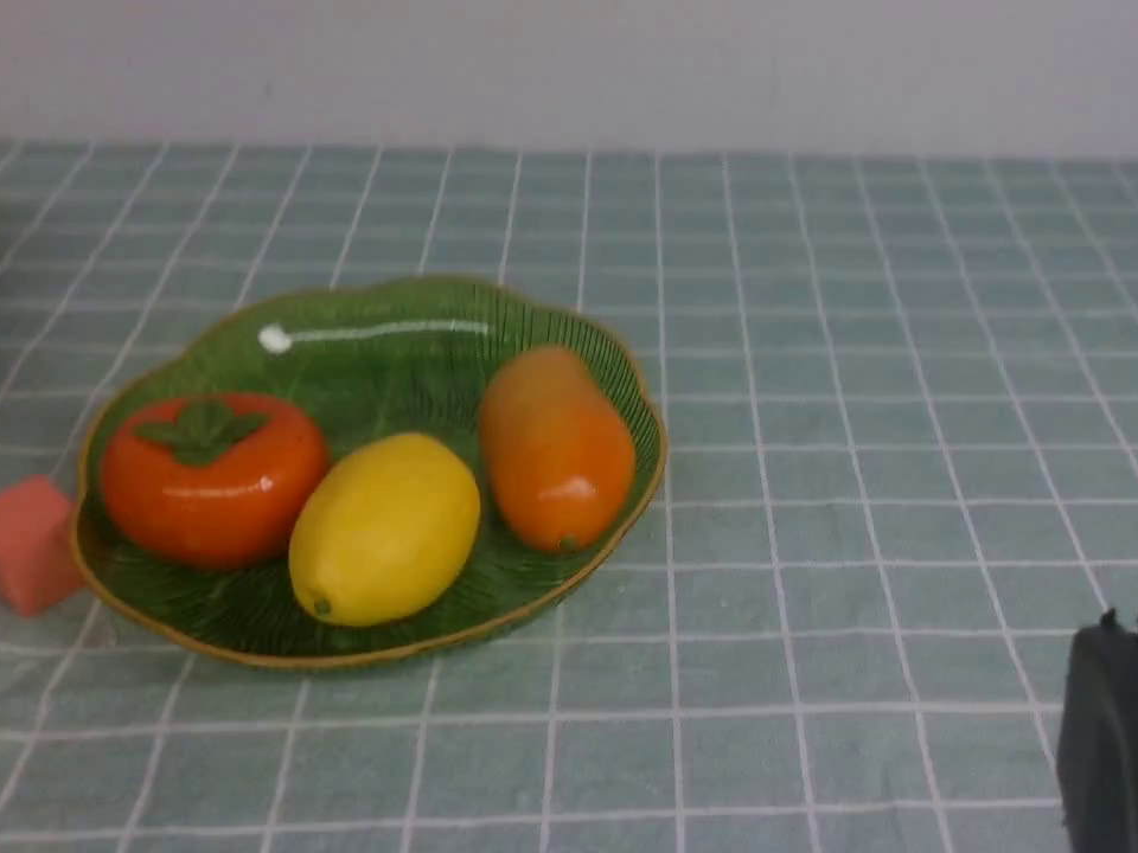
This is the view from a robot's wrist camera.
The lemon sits 0.420m from the camera.
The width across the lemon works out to 0.085m.
